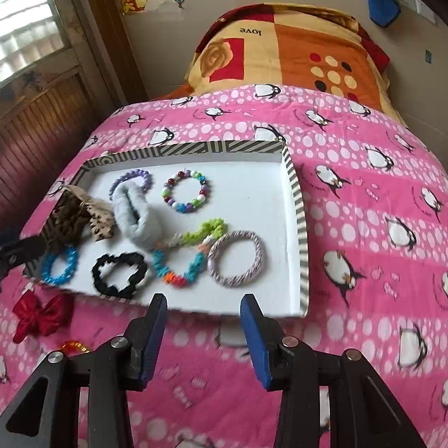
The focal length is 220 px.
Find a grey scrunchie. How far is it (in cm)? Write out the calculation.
Position in the image: (137, 222)
Endpoints: (117, 226), (151, 208)
Size in the image = sqrt((151 - 117)**2 + (226 - 208)**2) = 38 px
Real size ~ 4.0 cm
Depth = focal length * real size / size in the image = 220 * 4.0 / 38 = 23.2 cm
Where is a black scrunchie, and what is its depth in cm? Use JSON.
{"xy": [127, 258], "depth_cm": 22.9}
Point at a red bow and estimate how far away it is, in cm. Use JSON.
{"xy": [37, 318], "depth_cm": 20.0}
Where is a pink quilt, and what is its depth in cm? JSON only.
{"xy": [386, 213], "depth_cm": 21.0}
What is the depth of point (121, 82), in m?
0.572
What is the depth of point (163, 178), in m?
0.306
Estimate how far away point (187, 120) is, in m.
0.372
